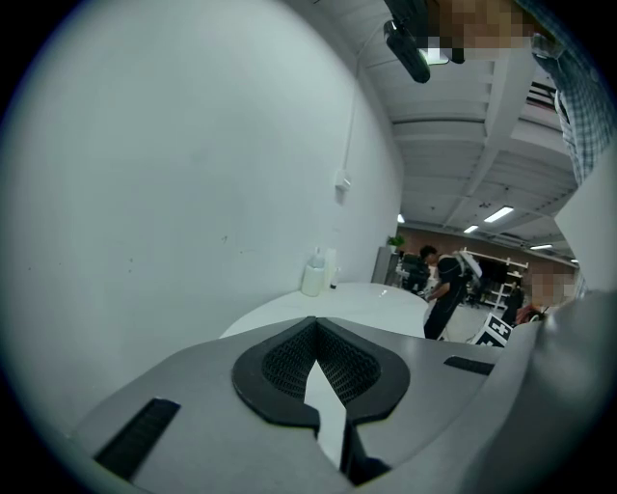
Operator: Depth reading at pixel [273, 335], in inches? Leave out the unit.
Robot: 3.2
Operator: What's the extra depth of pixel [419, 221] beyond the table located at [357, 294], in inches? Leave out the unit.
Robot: 166.5
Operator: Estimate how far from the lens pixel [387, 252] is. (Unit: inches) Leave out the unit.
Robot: 58.7
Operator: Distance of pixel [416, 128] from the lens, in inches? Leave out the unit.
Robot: 47.4
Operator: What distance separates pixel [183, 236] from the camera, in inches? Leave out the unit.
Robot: 11.6
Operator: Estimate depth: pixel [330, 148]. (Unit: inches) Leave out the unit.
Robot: 24.6
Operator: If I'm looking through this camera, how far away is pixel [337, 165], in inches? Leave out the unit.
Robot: 27.4
